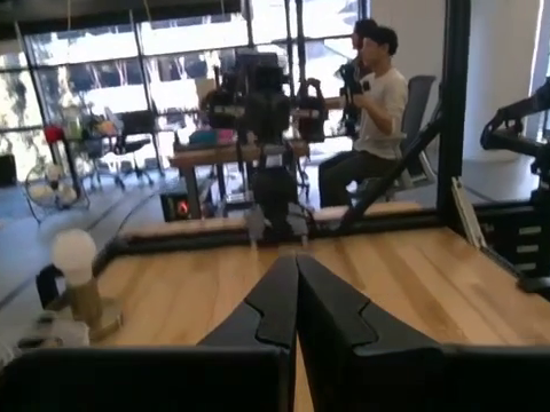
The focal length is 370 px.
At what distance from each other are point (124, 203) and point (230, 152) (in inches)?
104.37

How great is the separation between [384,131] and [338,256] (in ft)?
5.65

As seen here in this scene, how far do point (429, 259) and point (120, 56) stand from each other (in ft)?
14.25

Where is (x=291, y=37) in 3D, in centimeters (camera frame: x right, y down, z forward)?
(17.2, -177.8, 391.5)

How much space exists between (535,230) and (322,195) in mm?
1633

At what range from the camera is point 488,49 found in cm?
379.4

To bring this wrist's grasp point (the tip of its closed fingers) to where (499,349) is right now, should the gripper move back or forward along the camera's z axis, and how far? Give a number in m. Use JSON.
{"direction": "back", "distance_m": 0.073}

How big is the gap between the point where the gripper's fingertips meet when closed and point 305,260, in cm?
0.9

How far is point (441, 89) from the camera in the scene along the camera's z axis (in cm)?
72.0

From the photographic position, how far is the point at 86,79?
4.14 meters

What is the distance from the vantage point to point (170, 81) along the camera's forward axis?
4158mm

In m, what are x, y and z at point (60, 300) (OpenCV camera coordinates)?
(-0.356, 0.157, 0.597)

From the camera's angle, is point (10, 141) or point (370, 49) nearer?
point (370, 49)

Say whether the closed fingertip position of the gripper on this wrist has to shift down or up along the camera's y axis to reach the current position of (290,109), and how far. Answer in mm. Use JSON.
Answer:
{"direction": "up", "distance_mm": 178}

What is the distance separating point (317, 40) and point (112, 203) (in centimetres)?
287.2

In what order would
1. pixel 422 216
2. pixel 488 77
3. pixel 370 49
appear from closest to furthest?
1. pixel 422 216
2. pixel 370 49
3. pixel 488 77

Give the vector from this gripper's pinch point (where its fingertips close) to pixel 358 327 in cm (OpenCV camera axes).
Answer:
(0.8, 0.1, -4.6)

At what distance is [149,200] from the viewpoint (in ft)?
13.45

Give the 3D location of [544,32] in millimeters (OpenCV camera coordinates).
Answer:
(2747, -1768, 3851)

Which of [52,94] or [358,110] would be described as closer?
[358,110]

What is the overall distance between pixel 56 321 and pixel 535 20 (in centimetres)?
477.1

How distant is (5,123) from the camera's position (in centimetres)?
419.2

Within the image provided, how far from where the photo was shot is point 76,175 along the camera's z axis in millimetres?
4203

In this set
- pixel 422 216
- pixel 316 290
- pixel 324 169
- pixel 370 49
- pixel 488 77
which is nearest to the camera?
pixel 316 290

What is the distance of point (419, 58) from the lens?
3875 millimetres

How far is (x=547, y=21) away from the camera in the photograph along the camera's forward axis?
3817mm

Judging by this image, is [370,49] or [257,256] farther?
[370,49]
